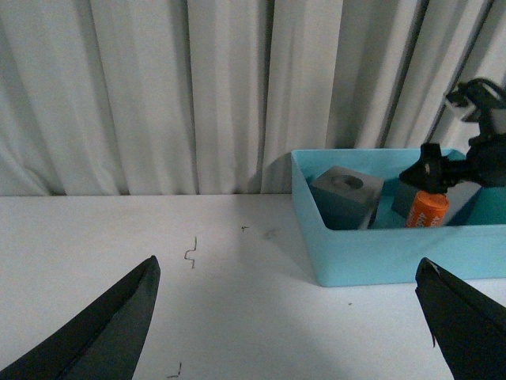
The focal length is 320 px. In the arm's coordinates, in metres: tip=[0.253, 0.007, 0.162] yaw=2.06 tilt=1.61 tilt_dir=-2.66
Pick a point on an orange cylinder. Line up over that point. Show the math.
Orange cylinder: pixel (429, 207)
Going straight down, the gripper lands: below the image
Error right in the image: about 0.239 m
Error up in the image: about 0.287 m
Image right, in the arm's axes = (cos(yaw), sin(yaw)) = (cos(2.06), sin(2.06)) = (-0.470, 0.883)
Image up, in the arm's axes = (-sin(yaw), cos(yaw)) = (-0.883, -0.470)
Move = error right * image right + error up * image up = 0.239 * (-0.470, 0.883) + 0.287 * (-0.883, -0.470) = (-0.366, 0.076) m
Goal = tip + move = (0.253, 0.007) + (-0.366, 0.076) = (-0.113, 0.083) m
Distance to move = sqrt((-0.366)^2 + 0.076^2) = 0.374 m
Already lined up (within 0.02 m)? 0.374 >= 0.02, so no
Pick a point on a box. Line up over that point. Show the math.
Box: pixel (480, 253)
Going straight down, the gripper lands: below the image
Error right in the image: about 0.298 m
Error up in the image: about 0.246 m
Image right, in the arm's axes = (cos(yaw), sin(yaw)) = (cos(2.06), sin(2.06)) = (-0.470, 0.883)
Image up, in the arm's axes = (-sin(yaw), cos(yaw)) = (-0.883, -0.470)
Move = error right * image right + error up * image up = 0.298 * (-0.470, 0.883) + 0.246 * (-0.883, -0.470) = (-0.357, 0.148) m
Goal = tip + move = (0.253, 0.007) + (-0.357, 0.148) = (-0.104, 0.155) m
Distance to move = sqrt((-0.357)^2 + 0.148^2) = 0.386 m
Already lined up (within 0.02 m)? 0.386 >= 0.02, so no
